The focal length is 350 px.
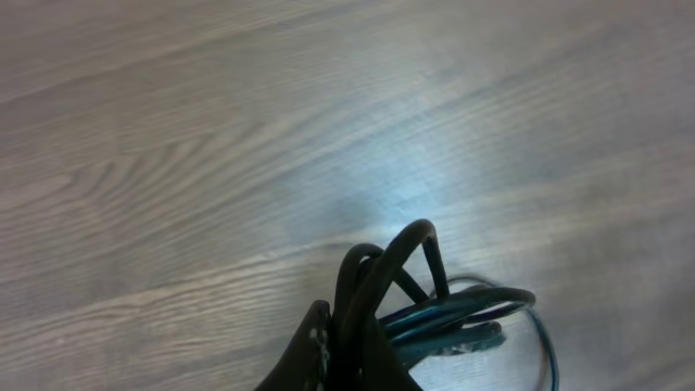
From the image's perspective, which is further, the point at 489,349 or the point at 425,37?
the point at 425,37

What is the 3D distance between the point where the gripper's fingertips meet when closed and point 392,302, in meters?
0.223

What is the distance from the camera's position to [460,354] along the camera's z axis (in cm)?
29.6

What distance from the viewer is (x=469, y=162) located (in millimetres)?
314

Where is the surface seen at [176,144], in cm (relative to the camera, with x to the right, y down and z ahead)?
(-16.0, -4.8, 32.5)

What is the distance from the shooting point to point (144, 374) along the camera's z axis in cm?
30.3

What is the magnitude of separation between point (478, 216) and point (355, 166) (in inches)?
4.58

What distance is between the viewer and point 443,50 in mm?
327

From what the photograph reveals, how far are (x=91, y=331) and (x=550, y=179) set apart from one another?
0.427 metres

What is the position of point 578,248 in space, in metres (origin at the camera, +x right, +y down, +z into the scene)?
(0.198, 0.045, 0.302)

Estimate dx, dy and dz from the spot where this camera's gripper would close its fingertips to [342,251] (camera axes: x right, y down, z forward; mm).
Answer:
(-4, 14, 214)

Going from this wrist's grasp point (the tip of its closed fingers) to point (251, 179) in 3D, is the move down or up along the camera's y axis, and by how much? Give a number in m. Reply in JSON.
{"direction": "up", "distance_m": 0.049}

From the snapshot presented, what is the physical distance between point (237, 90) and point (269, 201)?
110mm

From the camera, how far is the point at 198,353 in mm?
303

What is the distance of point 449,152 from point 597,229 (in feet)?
0.473

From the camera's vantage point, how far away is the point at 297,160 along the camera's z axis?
32.0 centimetres

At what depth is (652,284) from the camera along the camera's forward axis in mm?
297

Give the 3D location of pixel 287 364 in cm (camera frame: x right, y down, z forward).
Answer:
(-1.1, 3.0, 6.2)

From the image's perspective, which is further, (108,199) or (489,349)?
(108,199)

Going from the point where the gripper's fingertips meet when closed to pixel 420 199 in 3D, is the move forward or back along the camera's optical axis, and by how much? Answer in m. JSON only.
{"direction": "forward", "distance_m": 0.217}

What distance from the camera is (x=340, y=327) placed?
0.081m

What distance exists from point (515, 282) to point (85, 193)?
1.296ft

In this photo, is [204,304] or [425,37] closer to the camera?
[204,304]

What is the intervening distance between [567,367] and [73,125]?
0.494m

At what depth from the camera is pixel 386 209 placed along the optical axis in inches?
12.28
